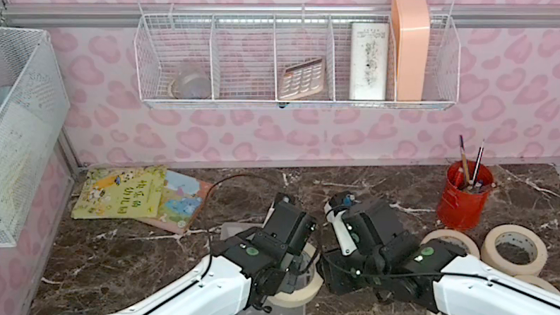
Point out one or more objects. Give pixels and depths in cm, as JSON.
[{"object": "yellow green children's book", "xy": [138, 193], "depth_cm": 118.0}, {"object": "white paper booklet", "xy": [5, 197], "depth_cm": 72.6}, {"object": "white card box", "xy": [369, 42], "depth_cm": 93.8}, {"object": "pink plastic case", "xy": [409, 8], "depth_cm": 83.3}, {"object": "clear round container", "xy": [191, 84], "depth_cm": 94.4}, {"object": "red metal pencil bucket", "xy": [463, 194], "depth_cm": 103.6}]
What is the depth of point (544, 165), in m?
1.236
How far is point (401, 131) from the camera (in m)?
1.205
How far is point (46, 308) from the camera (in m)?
1.002
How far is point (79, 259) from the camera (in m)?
1.077
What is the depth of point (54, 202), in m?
1.208
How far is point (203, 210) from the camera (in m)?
1.159
